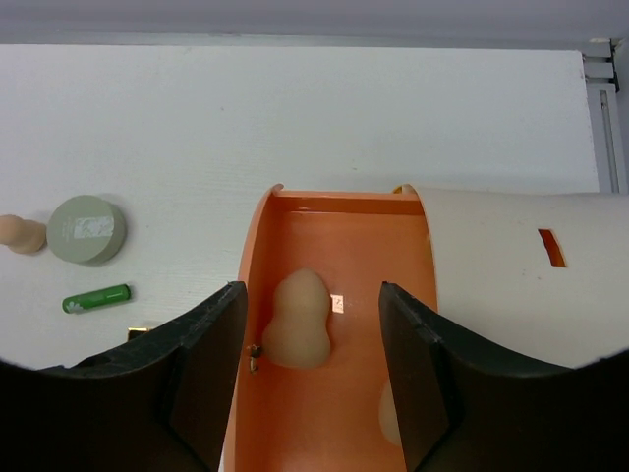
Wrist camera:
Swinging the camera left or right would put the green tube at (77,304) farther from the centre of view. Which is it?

right

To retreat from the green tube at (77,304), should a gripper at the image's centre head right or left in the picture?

right

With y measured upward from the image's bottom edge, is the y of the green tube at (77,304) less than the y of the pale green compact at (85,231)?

yes

